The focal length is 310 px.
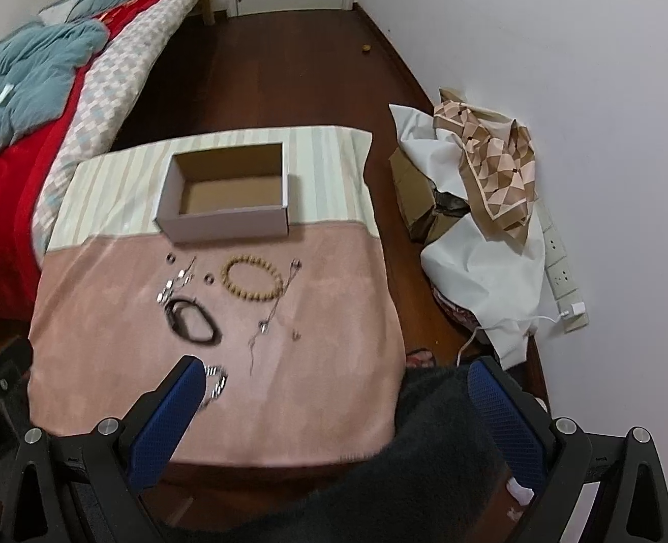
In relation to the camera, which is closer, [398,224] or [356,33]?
[398,224]

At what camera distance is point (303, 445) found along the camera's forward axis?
0.332 m

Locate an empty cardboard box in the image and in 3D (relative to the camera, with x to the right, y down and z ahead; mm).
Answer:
(230, 195), at (-162, -118, 463)

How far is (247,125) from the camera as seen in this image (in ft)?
3.761

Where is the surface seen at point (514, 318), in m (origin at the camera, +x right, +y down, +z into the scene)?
(0.442, 0.116, 0.674)

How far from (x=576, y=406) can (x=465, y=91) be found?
3.521 ft

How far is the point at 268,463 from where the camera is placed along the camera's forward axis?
319 mm

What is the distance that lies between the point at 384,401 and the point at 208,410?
0.717 ft

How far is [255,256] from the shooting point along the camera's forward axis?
1.403 ft

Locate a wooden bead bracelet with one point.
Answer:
(251, 277)

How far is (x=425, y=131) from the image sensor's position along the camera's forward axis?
904mm

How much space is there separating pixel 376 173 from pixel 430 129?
26.2cm

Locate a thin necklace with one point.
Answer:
[271,312]

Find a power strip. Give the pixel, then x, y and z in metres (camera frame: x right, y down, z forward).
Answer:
[563,274], at (0.590, 0.010, 0.650)

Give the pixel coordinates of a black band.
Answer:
[192, 319]

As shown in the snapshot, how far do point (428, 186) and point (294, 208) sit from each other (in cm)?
49.5

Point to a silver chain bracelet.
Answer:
(215,382)

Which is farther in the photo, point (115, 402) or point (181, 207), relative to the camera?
point (181, 207)

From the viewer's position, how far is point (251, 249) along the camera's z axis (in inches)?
16.98

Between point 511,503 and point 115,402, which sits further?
point 511,503

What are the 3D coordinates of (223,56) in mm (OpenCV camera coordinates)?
(-631, -1218, 1391)

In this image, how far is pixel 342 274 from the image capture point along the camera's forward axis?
0.426 meters

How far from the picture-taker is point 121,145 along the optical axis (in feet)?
3.508
